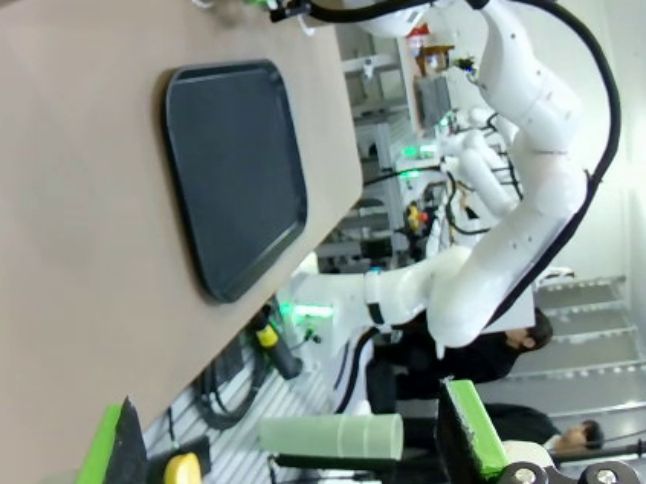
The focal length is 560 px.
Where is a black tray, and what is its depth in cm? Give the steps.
Location: (231, 136)
Edge pixels: (215, 64), (259, 276)
Apparent size = sqrt((259 - 215)^2 + (276 - 64)^2) = 217 px
Real size ≈ 26.4 cm
Distance from the camera = focal length * real size / apparent size = 560 * 26.4 / 217 = 68.1 cm
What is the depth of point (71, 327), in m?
0.405
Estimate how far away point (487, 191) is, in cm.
237.7
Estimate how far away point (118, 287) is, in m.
0.460
